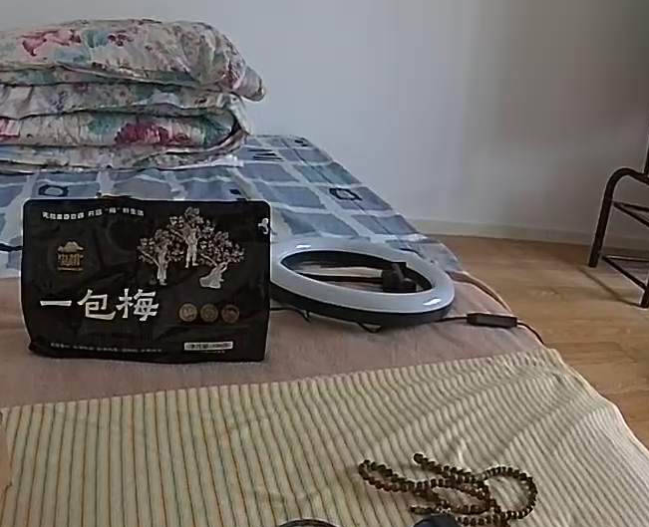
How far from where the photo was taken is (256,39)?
5.651 ft

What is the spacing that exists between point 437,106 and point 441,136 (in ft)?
0.347

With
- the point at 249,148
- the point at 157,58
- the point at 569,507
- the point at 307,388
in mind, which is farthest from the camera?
the point at 249,148

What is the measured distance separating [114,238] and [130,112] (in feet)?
2.602

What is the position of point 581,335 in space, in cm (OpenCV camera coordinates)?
(71.6, 16.8, 157.6)

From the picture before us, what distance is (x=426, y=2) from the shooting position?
182.8 centimetres

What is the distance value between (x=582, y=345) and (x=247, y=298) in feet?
4.020

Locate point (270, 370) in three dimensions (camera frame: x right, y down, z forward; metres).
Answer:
(-0.051, 0.102, 0.583)

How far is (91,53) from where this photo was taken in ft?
3.744

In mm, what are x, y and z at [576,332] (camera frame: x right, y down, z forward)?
(703, 162, 1584)

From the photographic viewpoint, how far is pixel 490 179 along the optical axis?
2137 millimetres

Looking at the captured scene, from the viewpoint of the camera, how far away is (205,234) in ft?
1.848

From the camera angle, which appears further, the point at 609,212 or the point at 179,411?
the point at 609,212

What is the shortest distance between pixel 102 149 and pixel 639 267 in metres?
1.877

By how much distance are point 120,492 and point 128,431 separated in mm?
71

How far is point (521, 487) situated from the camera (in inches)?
18.41

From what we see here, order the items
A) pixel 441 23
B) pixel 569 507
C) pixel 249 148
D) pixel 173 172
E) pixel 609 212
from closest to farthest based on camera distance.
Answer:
1. pixel 569 507
2. pixel 173 172
3. pixel 249 148
4. pixel 441 23
5. pixel 609 212

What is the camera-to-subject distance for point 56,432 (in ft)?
1.442

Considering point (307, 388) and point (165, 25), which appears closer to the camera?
point (307, 388)

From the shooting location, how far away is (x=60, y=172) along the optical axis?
1204 mm

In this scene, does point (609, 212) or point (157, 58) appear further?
point (609, 212)

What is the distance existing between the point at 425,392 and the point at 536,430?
116 mm

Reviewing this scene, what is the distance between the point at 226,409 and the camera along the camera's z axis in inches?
19.90
